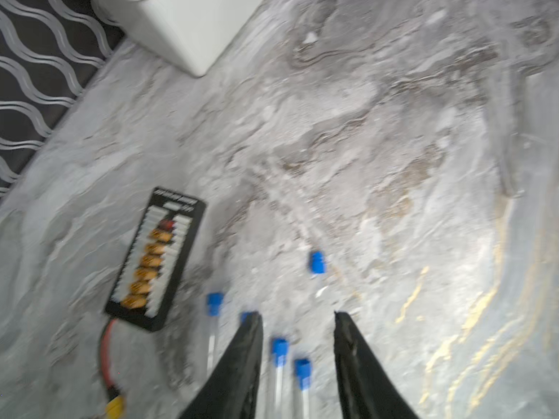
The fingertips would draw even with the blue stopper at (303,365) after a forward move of 0.076 meters.
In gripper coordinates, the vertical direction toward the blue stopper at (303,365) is down.
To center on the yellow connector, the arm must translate left.
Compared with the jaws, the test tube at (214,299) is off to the left.
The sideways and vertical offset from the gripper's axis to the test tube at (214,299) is 0.094 meters left and 0.132 meters down.
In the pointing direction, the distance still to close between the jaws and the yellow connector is 0.066 meters.
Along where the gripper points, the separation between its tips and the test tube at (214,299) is 0.125 meters.
